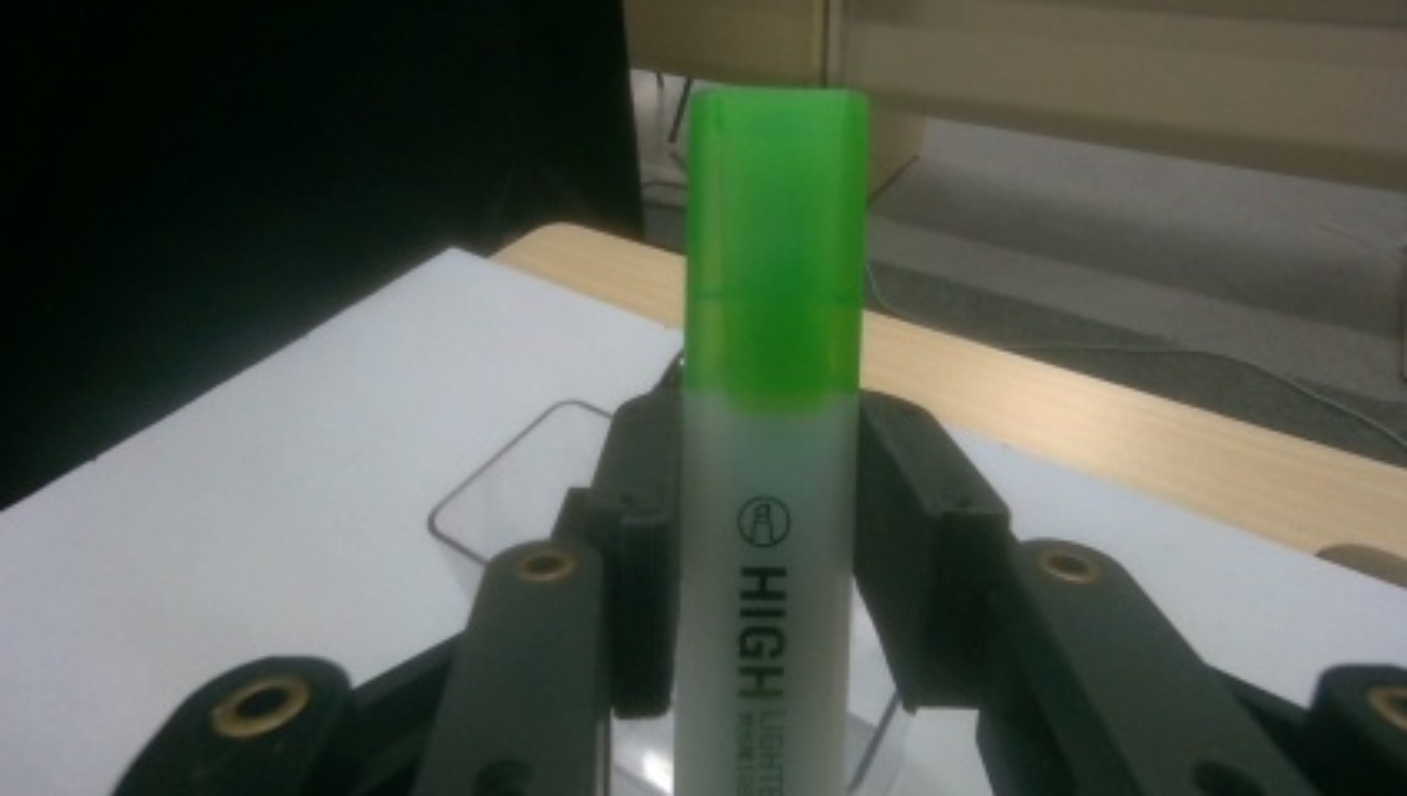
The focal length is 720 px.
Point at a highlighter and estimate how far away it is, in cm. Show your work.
Pixel: (778, 140)
Opposite edges: (686, 440), (855, 446)
Size in the image = √((855 − 686)² + (446 − 440)²) = 169 px
Physical size ≈ 2.0 cm
Depth = focal length × physical size ÷ size in the image = 720 × 2.0 ÷ 169 = 8.5 cm
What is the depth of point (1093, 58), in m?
1.31
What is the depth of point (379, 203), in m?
0.93
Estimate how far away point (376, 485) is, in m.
0.35
